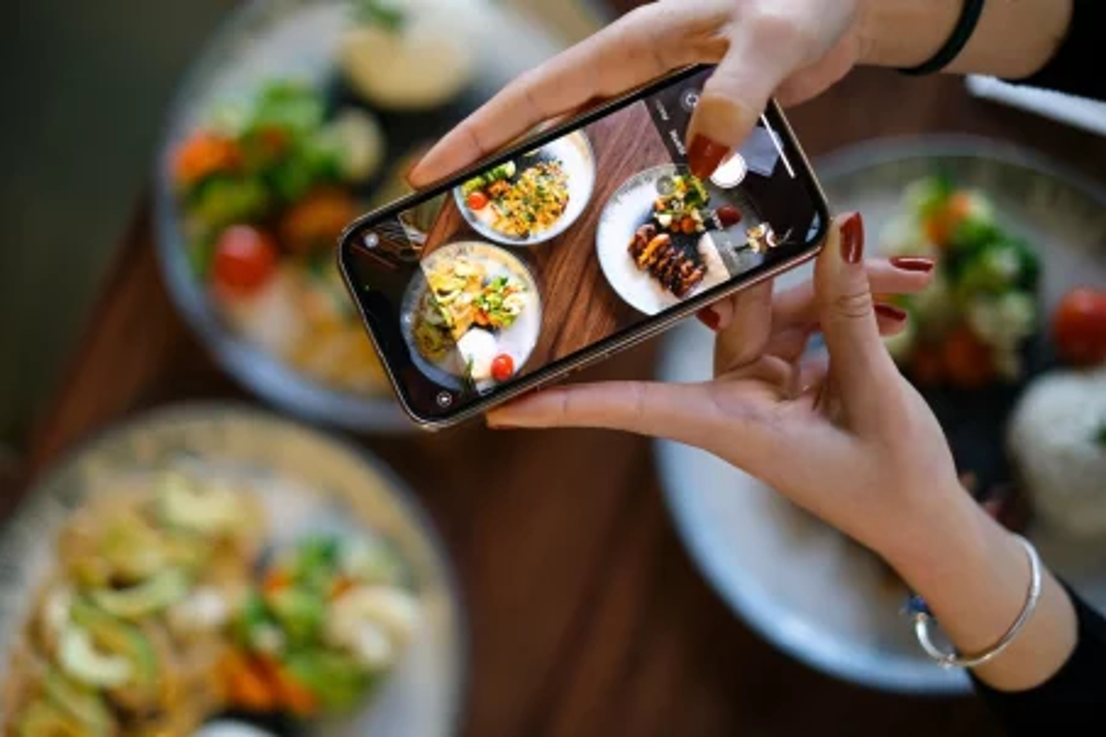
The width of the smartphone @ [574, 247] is 7.2 centimeters.
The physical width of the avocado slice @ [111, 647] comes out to 2.9 centimeters.
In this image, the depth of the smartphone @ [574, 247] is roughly 55.0 centimeters.
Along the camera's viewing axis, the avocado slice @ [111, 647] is 71.7 centimeters out.
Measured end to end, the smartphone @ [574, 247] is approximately 14.8 centimeters.
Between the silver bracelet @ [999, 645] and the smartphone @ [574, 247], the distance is 19.4 centimeters.
